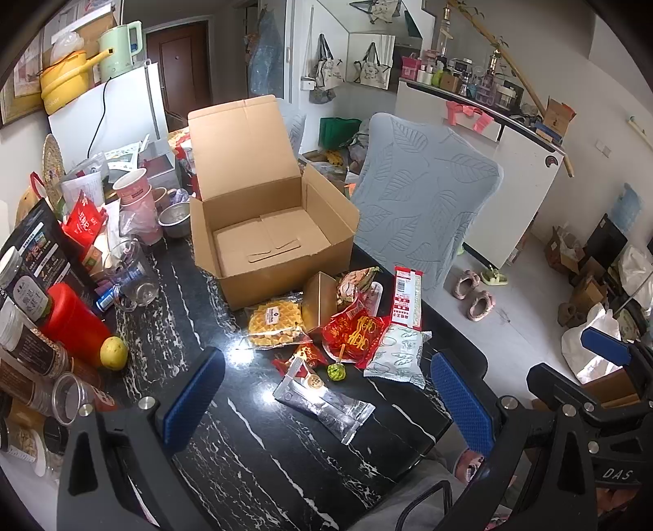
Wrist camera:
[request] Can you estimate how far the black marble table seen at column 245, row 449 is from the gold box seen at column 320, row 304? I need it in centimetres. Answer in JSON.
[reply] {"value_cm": 24.0}
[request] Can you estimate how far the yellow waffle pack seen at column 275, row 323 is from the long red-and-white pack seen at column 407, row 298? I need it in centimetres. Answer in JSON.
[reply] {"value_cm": 23.5}
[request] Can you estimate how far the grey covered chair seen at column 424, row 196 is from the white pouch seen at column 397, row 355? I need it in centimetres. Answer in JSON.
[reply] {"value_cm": 52.7}
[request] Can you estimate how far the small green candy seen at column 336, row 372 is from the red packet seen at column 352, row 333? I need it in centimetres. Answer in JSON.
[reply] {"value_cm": 6.1}
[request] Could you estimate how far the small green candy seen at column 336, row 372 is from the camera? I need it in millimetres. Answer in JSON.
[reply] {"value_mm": 330}
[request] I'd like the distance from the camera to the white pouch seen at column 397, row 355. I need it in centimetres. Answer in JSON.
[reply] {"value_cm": 32.8}
